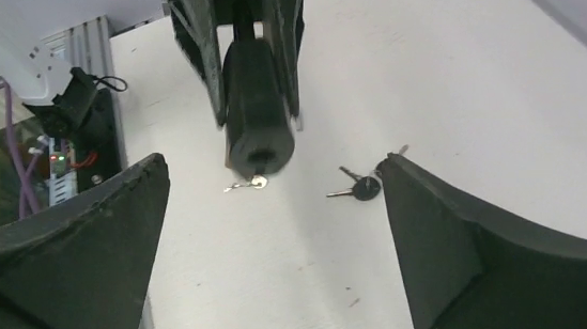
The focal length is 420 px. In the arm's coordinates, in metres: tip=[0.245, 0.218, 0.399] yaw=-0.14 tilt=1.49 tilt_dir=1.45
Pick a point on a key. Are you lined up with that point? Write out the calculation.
Key: pixel (259, 185)
Spot straight below the gripper: (341, 324)
Gap right in the picture ~ -0.099 m
Gap up in the picture ~ 0.177 m
Picture right, in the arm's axes = (cos(yaw), sin(yaw)) = (cos(-0.14), sin(-0.14)) = (0.990, -0.140)
Picture up, in the arm's axes = (-sin(yaw), cos(yaw)) = (0.140, 0.990)
Move = gap right * picture right + gap up * picture up = -0.099 * (0.990, -0.140) + 0.177 * (0.140, 0.990) = (-0.073, 0.189) m
Target = tip + move = (0.245, 0.218) + (-0.073, 0.189) = (0.172, 0.407) m
Distance to move = sqrt((-0.073)**2 + 0.189**2) = 0.203 m
Lined up (within 0.02 m)? 0.203 >= 0.02, so no
